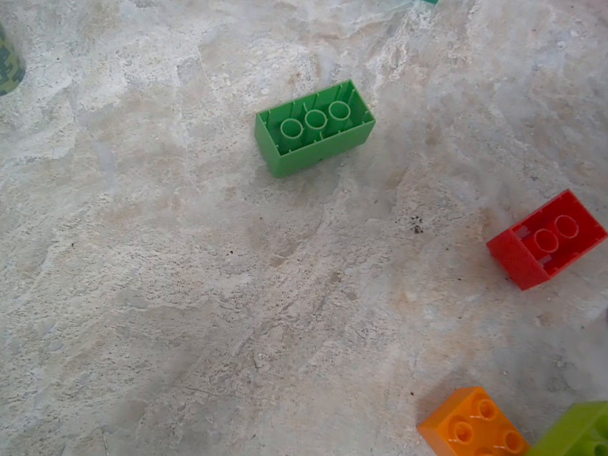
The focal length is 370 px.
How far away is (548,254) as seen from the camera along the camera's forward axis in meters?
0.23

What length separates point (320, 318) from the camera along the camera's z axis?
0.660 ft

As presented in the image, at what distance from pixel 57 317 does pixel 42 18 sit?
0.20 meters

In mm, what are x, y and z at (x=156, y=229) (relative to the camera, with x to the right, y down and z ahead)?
(-85, 1, 204)

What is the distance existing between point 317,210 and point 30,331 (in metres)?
0.17

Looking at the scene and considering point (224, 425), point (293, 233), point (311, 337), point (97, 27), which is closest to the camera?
point (224, 425)

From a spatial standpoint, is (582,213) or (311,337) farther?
(582,213)

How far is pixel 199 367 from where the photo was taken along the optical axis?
0.584 feet

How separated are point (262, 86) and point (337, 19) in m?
0.08

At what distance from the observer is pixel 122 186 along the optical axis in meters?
0.21

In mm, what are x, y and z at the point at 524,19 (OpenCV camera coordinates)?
(156, -139, 324)

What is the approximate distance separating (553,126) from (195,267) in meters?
0.25

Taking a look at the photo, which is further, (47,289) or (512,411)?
(512,411)

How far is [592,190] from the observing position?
0.887 feet

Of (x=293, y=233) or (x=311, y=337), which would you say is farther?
(x=293, y=233)

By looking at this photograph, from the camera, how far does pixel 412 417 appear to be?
0.19 m

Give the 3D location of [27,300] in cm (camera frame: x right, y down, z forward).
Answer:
(-14.6, 3.5, 17.4)

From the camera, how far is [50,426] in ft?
0.50

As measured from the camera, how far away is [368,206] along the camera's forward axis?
236 millimetres

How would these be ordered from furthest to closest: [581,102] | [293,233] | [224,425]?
[581,102], [293,233], [224,425]

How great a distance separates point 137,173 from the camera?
21.6cm

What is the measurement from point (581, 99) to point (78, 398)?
0.36m

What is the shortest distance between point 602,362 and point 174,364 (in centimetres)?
23.0
